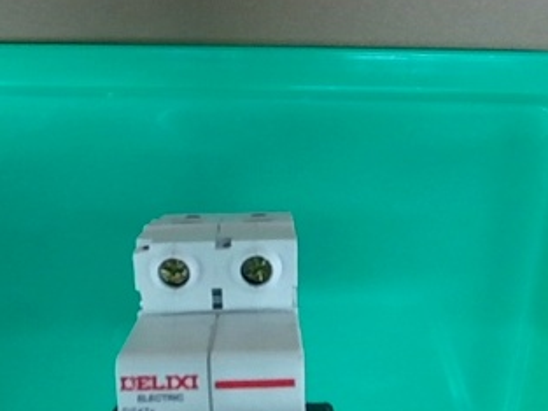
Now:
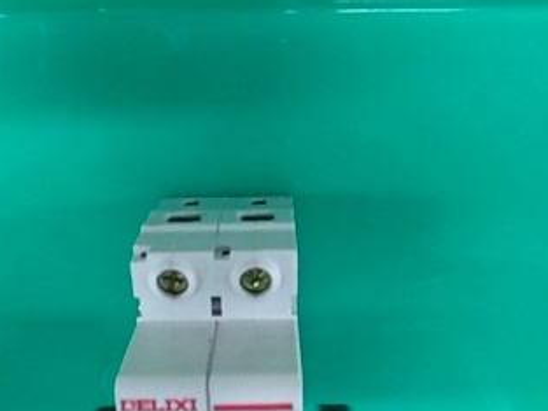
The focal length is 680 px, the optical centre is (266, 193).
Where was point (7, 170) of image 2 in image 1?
[55, 195]
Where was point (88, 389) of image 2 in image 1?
[105, 341]
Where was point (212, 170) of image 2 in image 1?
[191, 198]
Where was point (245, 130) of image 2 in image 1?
[213, 173]
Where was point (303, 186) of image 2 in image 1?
[251, 210]
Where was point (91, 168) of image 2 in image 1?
[111, 195]
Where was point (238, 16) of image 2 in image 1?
[209, 102]
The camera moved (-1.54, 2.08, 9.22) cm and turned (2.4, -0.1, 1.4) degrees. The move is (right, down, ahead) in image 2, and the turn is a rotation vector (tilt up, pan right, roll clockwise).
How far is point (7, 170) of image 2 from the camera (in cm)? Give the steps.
In image 1: (55, 195)
Lens distortion: small
With the camera's turn undone = (55, 195) rotated by (-2.4, 0.1, -1.4) degrees = (57, 229)
Shift in y = 229 - 170 = 59 px
Pixels from centre = 229 - 193 = 36 px
Depth = (focal length × move down - pixels from centre × move ahead) / shift = (680 × 2.08 - 36 × 9.22) / 59 = (1414.4 - 331.92) / 59 = 1082.48 / 59 = 18.3 cm
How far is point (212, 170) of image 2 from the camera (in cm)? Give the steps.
In image 1: (191, 198)
Lens distortion: small
With the camera's turn undone = (191, 198) rotated by (-2.4, 0.1, -1.4) degrees = (193, 228)
Shift in y = 228 - 170 = 58 px
Pixels from centre = 228 - 193 = 35 px
Depth = (focal length × move down - pixels from centre × move ahead) / shift = (680 × 2.08 - 35 × 9.22) / 58 = (1414.4 - 322.7) / 58 = 1091.7 / 58 = 18.8 cm
